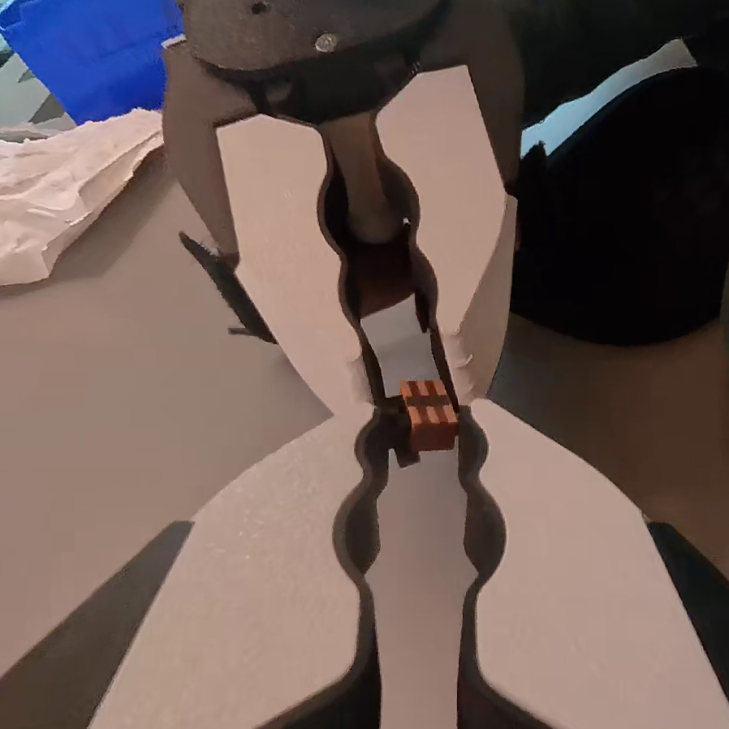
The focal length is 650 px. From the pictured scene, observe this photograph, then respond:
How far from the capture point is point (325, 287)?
0.158m

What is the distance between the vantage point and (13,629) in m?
0.273

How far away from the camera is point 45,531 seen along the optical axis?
1.015ft

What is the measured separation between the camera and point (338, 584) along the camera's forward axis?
0.080 metres

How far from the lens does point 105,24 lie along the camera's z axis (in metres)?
0.615

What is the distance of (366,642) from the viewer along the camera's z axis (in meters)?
0.072

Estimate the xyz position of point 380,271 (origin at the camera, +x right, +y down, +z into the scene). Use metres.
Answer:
(0.007, -0.028, 0.225)

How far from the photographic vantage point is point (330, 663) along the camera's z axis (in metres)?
0.069

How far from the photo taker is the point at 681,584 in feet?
0.254

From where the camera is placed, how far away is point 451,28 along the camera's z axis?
184 millimetres
